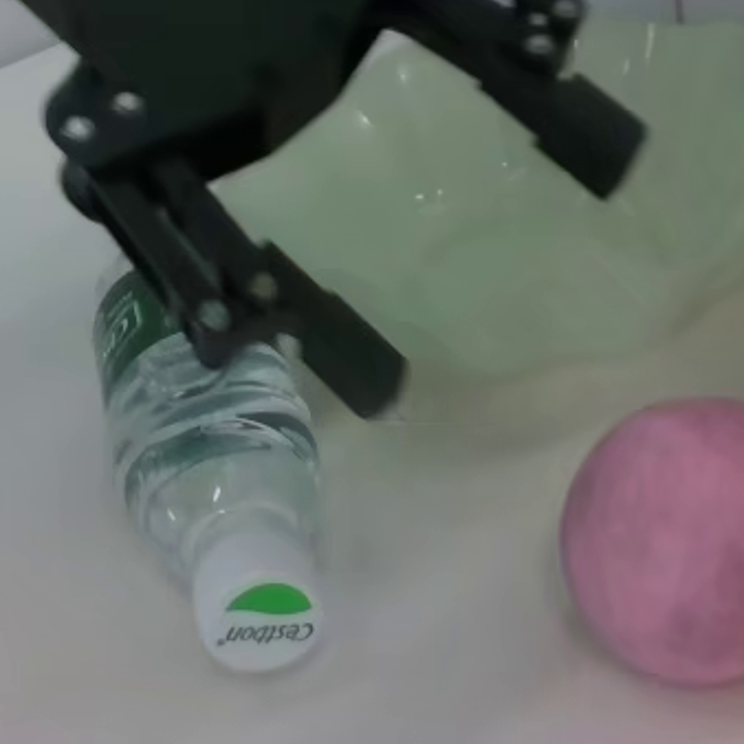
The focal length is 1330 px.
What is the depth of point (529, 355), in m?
0.43
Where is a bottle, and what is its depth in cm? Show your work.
Position in the image: (214, 445)
Endpoints: (117, 478), (315, 448)
Apparent size = √((315 − 117)² + (478 − 448)²) = 200 px
Physical size ≈ 5.7 cm
Distance = focal length × physical size / apparent size = 1330 × 5.7 / 200 = 37.9 cm
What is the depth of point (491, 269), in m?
0.50
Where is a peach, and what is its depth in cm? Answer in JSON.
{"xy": [712, 540], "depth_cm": 29.1}
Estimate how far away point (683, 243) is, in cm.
48.5
